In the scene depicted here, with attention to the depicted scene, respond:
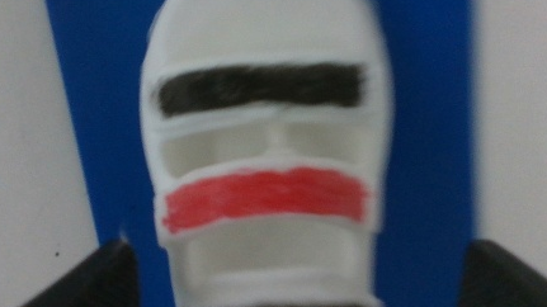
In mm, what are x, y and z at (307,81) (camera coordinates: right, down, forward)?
(7, -15, 118)

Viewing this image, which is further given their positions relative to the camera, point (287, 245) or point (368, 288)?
point (368, 288)

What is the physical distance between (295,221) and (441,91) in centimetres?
6.3

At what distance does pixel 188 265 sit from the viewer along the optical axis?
0.116m

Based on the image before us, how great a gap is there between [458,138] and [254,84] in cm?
7.0

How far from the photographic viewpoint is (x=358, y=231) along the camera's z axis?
12.2cm

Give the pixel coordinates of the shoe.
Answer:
(264,128)

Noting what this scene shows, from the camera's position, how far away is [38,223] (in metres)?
0.165

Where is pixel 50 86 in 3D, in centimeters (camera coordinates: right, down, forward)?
(-6.0, -1.8, 15.4)

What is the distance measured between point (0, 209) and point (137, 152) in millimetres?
43

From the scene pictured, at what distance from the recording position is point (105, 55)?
0.151 metres

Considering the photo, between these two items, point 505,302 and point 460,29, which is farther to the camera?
point 460,29

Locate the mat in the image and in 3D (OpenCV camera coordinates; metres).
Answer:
[93, 27], at (-0.047, -0.033, 0.149)

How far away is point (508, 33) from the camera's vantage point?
148 millimetres

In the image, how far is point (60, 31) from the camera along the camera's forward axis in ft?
0.491

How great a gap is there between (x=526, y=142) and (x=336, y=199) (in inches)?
2.83

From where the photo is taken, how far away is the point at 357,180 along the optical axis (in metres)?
0.121

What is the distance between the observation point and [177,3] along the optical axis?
124 millimetres
